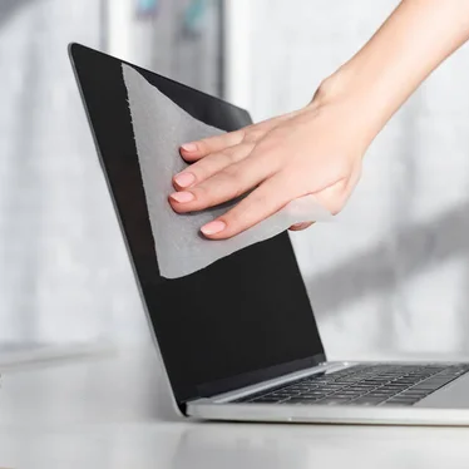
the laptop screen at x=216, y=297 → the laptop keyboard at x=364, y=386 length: 4.0 in
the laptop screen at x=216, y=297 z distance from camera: 30.8 in
